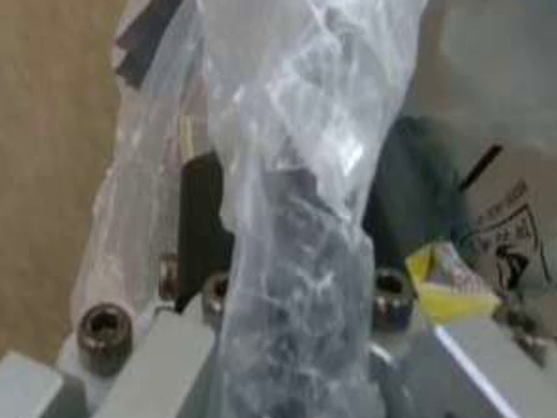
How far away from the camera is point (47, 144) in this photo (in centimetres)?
43.7

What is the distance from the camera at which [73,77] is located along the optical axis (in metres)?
0.459

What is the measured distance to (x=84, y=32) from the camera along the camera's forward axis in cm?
47.2

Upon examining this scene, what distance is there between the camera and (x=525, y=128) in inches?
9.10

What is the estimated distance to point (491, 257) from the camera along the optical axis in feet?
0.860

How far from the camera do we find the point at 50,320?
41.0 cm
